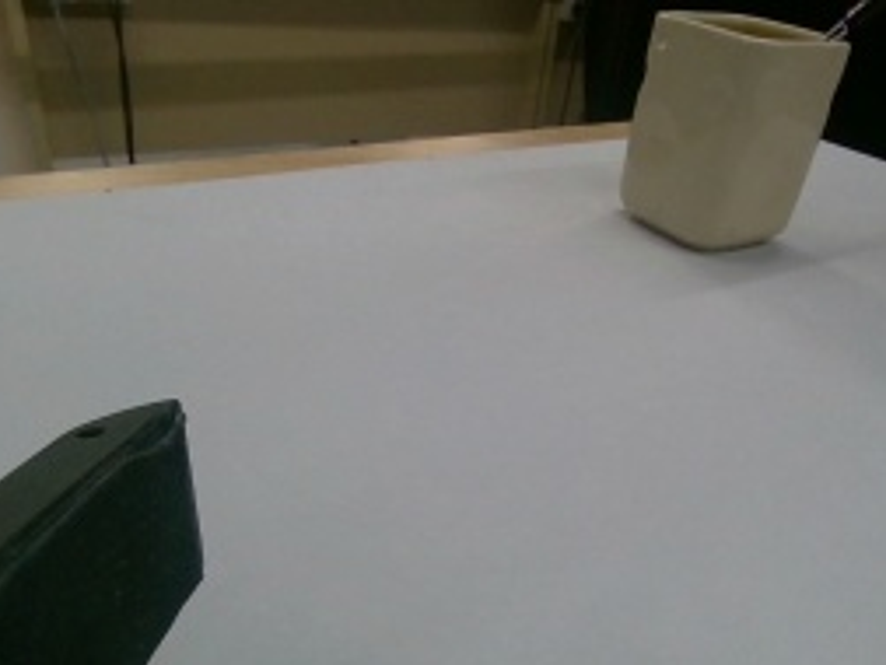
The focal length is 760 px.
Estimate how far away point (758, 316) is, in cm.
36.1
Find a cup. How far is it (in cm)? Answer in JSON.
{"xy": [730, 124], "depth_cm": 37.6}
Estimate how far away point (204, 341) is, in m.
0.283
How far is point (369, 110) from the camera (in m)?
1.729
